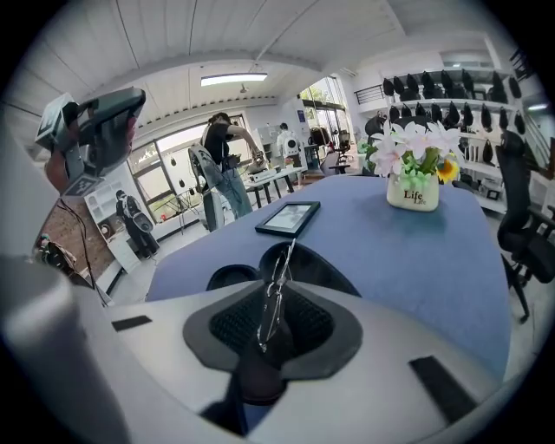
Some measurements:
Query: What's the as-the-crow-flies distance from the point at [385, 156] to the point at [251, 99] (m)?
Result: 4.63 metres.
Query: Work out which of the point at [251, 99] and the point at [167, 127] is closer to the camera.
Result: The point at [167, 127].
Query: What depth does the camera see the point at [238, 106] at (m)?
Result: 3.05 metres.
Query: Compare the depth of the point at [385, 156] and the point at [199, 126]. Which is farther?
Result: The point at [199, 126].
